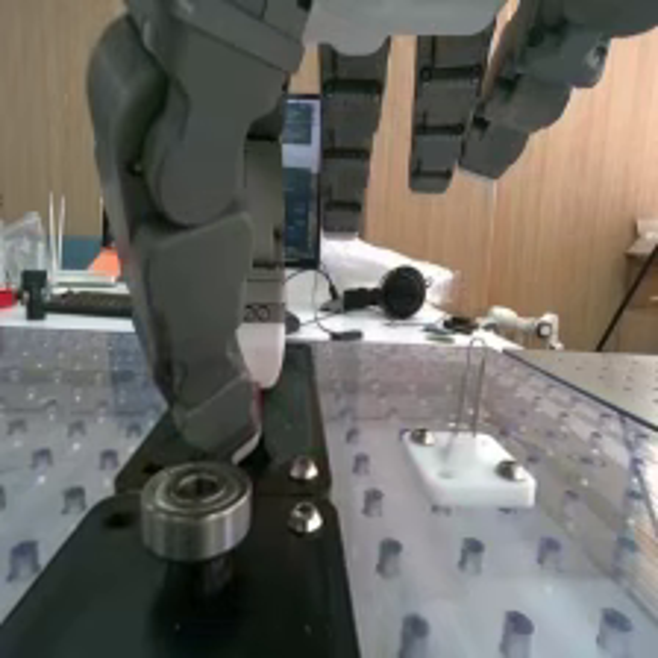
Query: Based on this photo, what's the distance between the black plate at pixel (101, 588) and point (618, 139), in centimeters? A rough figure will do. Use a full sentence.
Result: The black plate at pixel (101, 588) and point (618, 139) sit about 337 cm from each other.
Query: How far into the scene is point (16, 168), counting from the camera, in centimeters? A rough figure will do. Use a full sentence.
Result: Relative to the camera, point (16, 168) sits at a depth of 246 cm.
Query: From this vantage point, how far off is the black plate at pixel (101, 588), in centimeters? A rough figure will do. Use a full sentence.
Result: In camera coordinates, the black plate at pixel (101, 588) has a depth of 8 cm.
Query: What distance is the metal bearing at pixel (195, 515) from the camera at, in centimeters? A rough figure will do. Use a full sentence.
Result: The metal bearing at pixel (195, 515) sits 8 cm from the camera.
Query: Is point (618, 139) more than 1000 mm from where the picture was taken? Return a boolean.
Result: true
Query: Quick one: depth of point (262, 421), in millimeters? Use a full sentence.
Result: The estimated depth of point (262, 421) from the camera is 174 mm.
